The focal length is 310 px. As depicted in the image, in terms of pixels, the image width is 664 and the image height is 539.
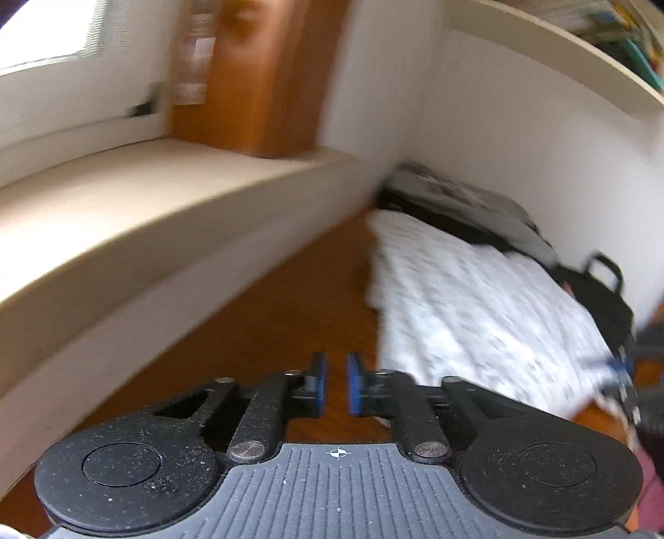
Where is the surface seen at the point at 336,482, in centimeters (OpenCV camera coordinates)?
(0.0, 4.0, 5.4)

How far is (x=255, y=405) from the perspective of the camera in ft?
0.27

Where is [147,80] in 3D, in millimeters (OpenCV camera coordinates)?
(-145, -154, 165)

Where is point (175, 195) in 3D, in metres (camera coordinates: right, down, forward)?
(-0.082, -0.045, 0.138)

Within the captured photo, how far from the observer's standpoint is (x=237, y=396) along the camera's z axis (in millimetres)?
91

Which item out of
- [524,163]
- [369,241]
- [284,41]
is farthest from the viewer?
[524,163]

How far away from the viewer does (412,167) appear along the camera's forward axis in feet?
2.15

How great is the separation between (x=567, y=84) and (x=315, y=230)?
74.9 cm

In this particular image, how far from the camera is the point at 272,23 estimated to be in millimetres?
133

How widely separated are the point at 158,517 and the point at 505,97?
0.87 m

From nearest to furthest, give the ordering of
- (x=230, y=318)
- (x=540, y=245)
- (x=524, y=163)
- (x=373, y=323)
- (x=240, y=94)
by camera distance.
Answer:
(x=240, y=94) → (x=230, y=318) → (x=373, y=323) → (x=540, y=245) → (x=524, y=163)

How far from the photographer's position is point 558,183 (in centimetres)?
64.4

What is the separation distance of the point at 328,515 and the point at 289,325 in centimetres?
21.7

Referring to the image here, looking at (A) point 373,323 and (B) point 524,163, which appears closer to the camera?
(A) point 373,323

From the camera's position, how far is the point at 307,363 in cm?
23.1

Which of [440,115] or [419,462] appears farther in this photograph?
[440,115]

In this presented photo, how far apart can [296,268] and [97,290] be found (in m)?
0.24

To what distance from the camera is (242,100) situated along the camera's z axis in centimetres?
16.9

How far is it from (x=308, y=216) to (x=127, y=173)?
8.32 inches

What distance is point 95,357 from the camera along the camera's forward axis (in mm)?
139

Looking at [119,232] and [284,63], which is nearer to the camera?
[119,232]

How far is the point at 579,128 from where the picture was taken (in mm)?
542

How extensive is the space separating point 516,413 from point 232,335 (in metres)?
0.21
